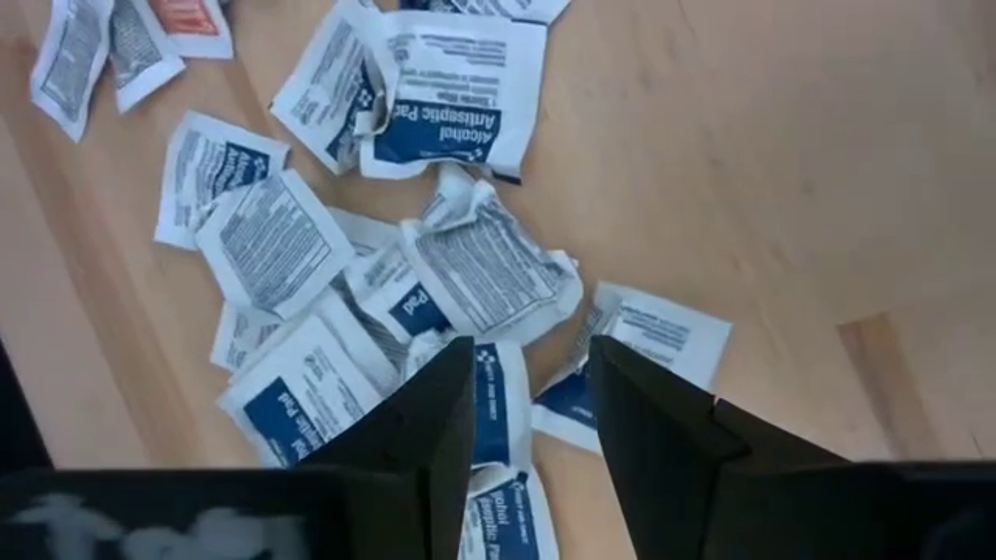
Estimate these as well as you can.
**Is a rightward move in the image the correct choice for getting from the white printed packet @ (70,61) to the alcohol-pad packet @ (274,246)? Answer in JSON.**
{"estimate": "yes"}

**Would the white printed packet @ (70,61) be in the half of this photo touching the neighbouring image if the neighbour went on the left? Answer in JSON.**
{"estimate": "yes"}

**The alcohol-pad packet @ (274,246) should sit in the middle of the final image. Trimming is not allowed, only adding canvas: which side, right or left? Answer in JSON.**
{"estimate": "left"}

